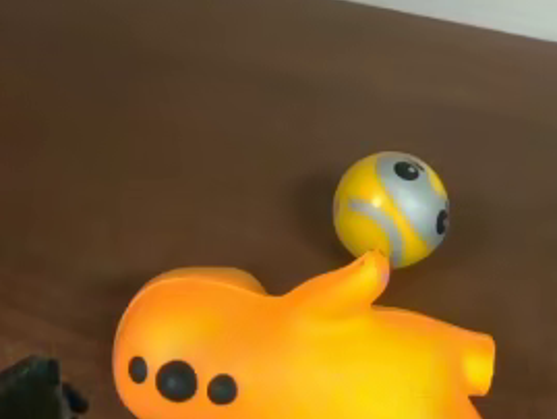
Is the spot at pixel column 508, row 54 less than 10 inches out from the lens? Return a boolean.
False
What depth would a depth sensor at the camera report for the spot at pixel column 160, row 386? In inches, please.
9.2 inches
Now find how far the spot at pixel column 466, row 345 is from the spot at pixel column 508, row 54. In inches, please.
14.5 inches
Tell which is farther away: the spot at pixel column 85, row 191 or the spot at pixel column 222, row 399.
The spot at pixel column 85, row 191
Give an estimate of the distance between the spot at pixel column 357, row 303 and the spot at pixel column 160, row 386. In inches, please.
2.7 inches
Which of the two, the spot at pixel column 357, row 303 or the spot at pixel column 454, row 187, is further from the camera?
The spot at pixel column 454, row 187
